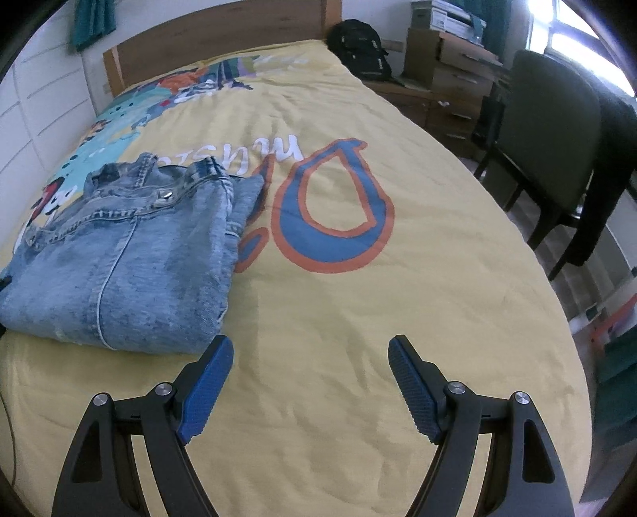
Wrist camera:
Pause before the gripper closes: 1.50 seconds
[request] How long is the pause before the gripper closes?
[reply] 1.50 seconds
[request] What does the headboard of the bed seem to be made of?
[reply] Wood
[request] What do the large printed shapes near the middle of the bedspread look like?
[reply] They are blue rounded shapes with thick reddish-orange outlines.
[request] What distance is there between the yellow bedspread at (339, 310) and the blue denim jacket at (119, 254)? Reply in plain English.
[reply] Estimated: 224 mm.
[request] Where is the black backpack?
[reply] It is on a low wooden surface beside the head of the bed, next to the drawers.
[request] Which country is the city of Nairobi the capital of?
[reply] Kenya
